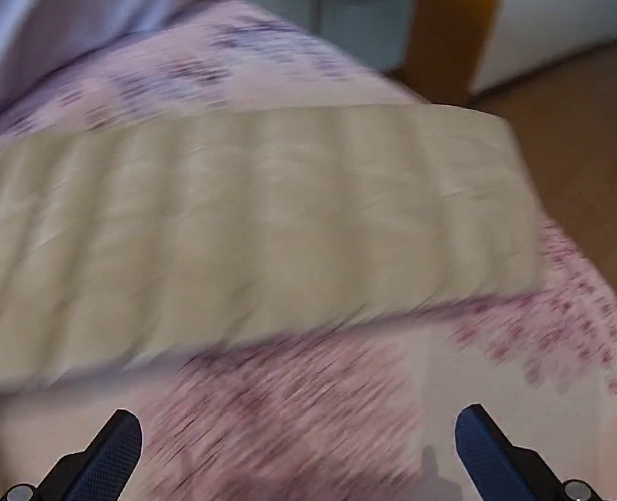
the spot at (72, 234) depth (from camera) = 0.196 metres
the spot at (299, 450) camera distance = 0.164 metres
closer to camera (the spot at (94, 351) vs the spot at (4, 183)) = the spot at (94, 351)
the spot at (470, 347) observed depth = 0.191 metres
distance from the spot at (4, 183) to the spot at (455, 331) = 0.311 metres
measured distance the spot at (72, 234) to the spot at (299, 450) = 0.172 metres
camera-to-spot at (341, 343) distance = 0.193 metres
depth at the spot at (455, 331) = 0.196 metres
